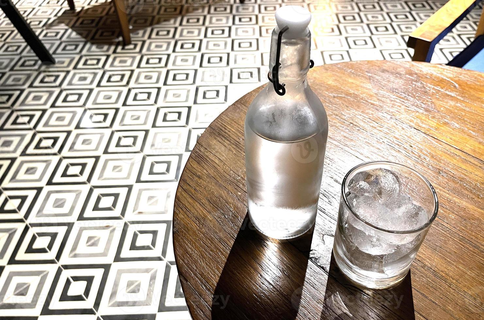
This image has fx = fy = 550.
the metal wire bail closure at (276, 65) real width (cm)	3
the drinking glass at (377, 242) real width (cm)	8
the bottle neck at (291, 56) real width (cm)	3
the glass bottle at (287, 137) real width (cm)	7
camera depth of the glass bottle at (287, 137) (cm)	50
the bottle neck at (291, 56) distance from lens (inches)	18
